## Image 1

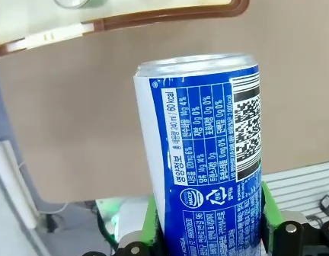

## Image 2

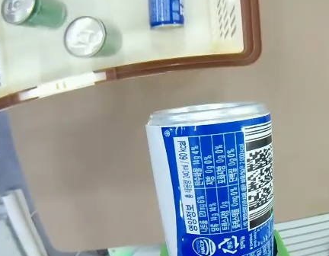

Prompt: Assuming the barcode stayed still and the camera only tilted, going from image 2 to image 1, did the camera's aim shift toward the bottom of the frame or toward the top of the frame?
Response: toward the bottom of the frame

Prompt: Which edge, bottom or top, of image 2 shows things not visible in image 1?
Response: top

